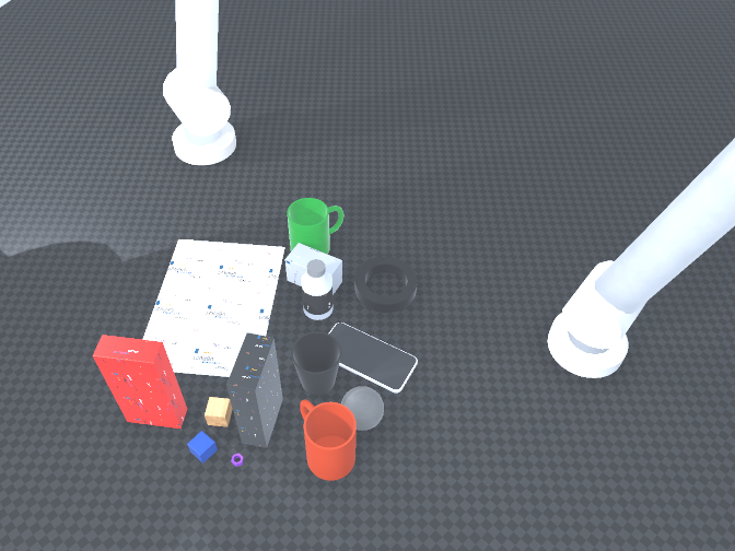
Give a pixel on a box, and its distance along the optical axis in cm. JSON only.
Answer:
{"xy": [256, 389], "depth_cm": 88.4}

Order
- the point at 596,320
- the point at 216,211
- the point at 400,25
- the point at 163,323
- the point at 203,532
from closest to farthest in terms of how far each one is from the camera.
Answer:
the point at 203,532 < the point at 596,320 < the point at 163,323 < the point at 216,211 < the point at 400,25

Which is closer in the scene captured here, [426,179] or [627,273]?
[627,273]

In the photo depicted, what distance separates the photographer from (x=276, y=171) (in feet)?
4.658

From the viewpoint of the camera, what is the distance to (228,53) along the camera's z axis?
1712 mm

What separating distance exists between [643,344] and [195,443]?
75.9cm

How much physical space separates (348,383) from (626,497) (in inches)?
17.53

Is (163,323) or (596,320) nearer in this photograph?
(596,320)

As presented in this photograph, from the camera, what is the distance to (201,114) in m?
1.337

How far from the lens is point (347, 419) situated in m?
0.962

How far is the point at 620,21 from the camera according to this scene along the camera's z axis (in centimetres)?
184.7

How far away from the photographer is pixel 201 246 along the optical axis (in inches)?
50.15

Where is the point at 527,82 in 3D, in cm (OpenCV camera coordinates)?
(39.3, -47.5, 165.0)

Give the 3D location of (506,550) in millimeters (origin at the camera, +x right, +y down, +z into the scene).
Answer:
(192, 379, 924)

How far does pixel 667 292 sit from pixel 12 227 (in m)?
1.257

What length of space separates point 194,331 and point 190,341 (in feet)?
0.068

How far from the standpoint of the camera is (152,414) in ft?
3.282

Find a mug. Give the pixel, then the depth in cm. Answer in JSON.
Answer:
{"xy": [329, 433], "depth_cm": 101.7}

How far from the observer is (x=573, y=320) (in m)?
1.045

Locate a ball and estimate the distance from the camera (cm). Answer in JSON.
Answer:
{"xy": [364, 407], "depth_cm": 98.9}
